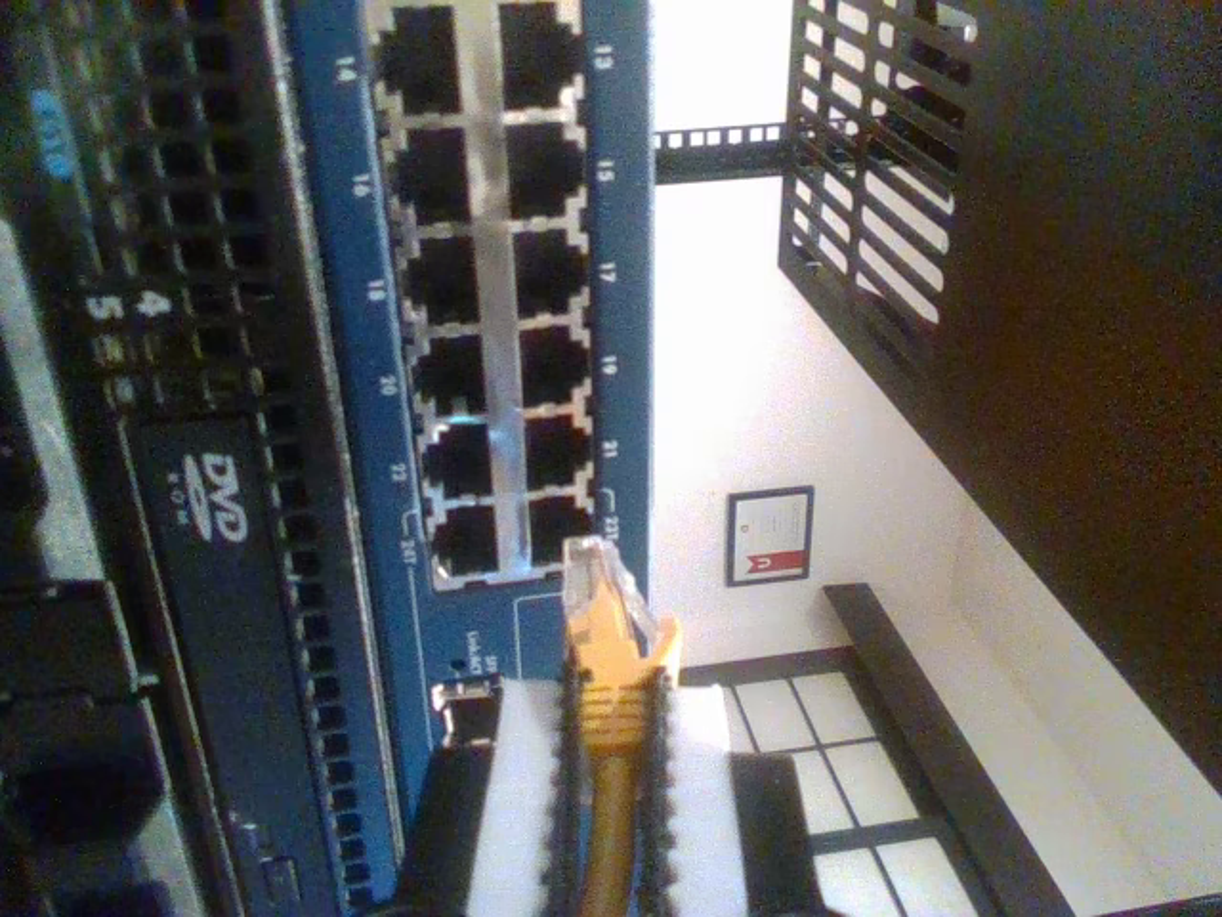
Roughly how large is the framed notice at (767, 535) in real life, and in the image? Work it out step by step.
True span ≈ 25.6 cm
Edges: (728, 535), (810, 535)
Span in the image = 810 - 728 = 82 px
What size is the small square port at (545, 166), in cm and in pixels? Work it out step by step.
True span ≈ 1.1 cm
Edges: (543, 125), (549, 214)
Span in the image = √((549 - 543)² + (214 - 125)²) = 89 px
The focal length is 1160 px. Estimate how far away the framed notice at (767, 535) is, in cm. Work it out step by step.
Depth = focal length × true span / span in the image = 1160 × 25.6 / 82 = 362.1 cm
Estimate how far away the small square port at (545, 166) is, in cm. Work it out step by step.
Depth = focal length × true span / span in the image = 1160 × 1.1 / 89 = 14.3 cm
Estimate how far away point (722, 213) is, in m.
2.84
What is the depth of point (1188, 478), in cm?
28.7
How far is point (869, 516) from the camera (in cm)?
351.3
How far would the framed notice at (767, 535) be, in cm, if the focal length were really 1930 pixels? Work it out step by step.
Depth = focal length × true span / span in the image = 1930 × 25.6 / 82 = 602.5 cm
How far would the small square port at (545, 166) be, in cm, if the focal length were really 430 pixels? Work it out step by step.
Depth = focal length × true span / span in the image = 430 × 1.1 / 89 = 5.3 cm
